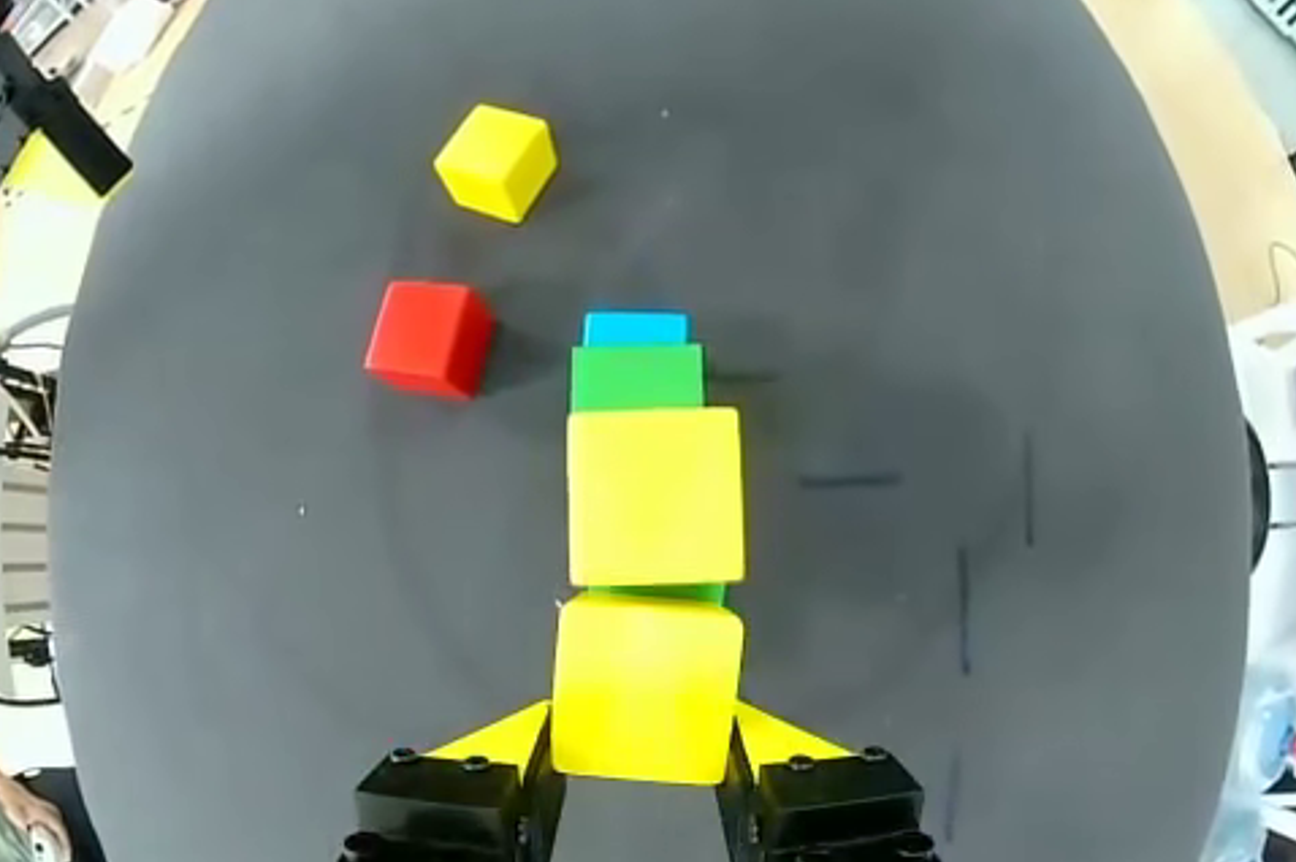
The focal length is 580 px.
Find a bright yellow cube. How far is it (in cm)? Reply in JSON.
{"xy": [657, 481], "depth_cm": 9.7}
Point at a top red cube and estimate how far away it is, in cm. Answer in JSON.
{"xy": [435, 329], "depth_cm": 16.0}
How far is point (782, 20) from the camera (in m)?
0.195
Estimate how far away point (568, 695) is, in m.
0.093
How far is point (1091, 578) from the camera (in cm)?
18.0
